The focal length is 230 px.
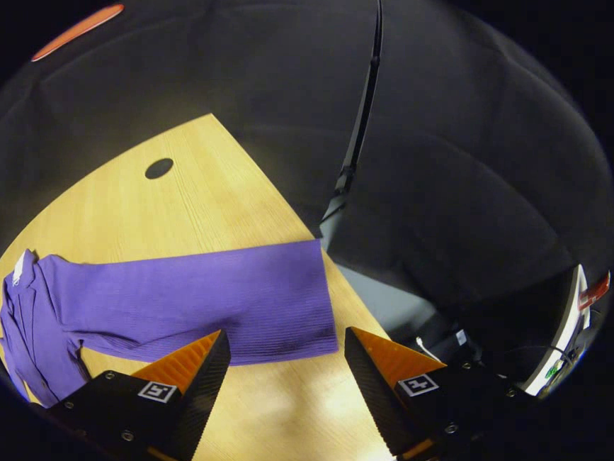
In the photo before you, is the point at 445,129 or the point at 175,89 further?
the point at 445,129

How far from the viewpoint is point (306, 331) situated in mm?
188

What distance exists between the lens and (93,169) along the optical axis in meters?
0.308

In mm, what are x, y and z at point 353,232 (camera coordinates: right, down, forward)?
(193, 7, 936)

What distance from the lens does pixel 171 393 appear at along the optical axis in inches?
2.09

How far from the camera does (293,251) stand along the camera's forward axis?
23.7cm

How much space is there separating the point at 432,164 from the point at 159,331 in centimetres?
68.7

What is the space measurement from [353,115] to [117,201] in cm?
52.9

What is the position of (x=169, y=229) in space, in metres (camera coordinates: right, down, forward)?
(-0.171, -0.003, 0.248)

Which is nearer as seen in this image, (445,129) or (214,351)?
(214,351)

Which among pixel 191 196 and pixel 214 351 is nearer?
pixel 214 351

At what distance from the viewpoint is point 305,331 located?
0.188 m

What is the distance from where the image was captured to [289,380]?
0.162 m

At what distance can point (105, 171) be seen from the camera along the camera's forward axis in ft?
1.009

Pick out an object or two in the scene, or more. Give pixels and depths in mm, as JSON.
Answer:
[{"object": "wooden table", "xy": [192, 189], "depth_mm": 287}, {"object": "sleeve cuff", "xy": [277, 303], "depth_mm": 204}]

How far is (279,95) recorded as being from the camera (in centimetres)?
39.2

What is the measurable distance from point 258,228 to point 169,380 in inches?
8.10

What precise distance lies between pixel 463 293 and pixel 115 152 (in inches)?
46.64
